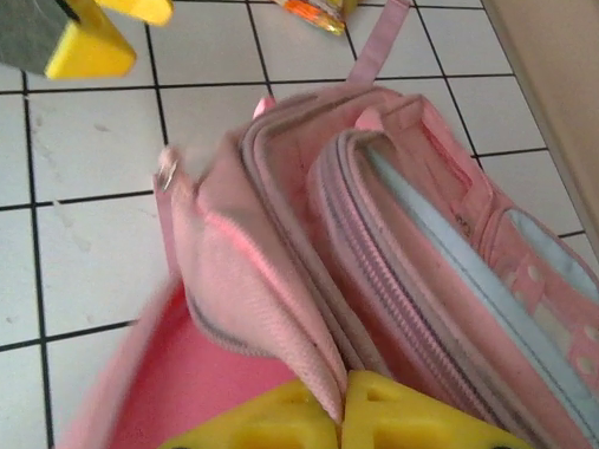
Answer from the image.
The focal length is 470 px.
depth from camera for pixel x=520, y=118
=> I'd estimate 20 in.
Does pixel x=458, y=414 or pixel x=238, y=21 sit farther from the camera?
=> pixel x=238, y=21
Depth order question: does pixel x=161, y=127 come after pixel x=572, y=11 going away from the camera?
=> no
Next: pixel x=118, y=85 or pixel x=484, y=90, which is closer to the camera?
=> It's pixel x=118, y=85.
